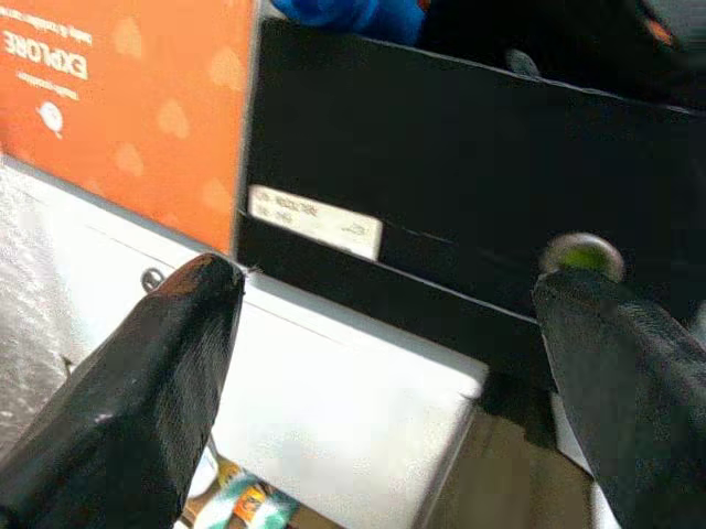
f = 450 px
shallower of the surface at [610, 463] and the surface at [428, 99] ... surface at [610, 463]
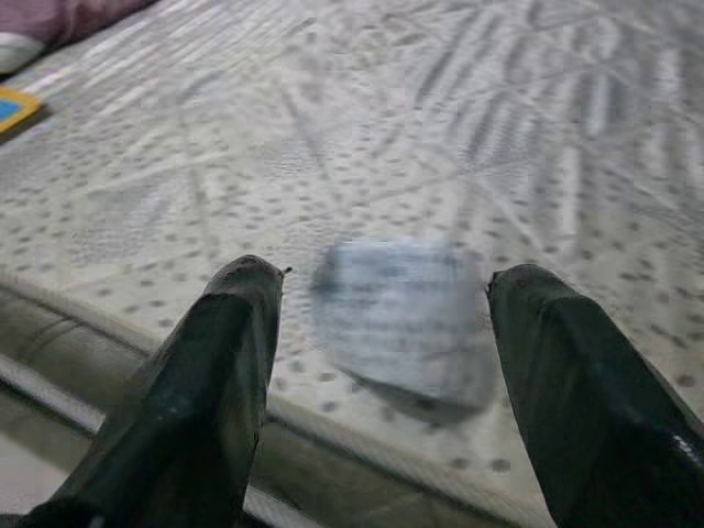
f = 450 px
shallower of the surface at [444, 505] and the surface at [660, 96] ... surface at [444, 505]
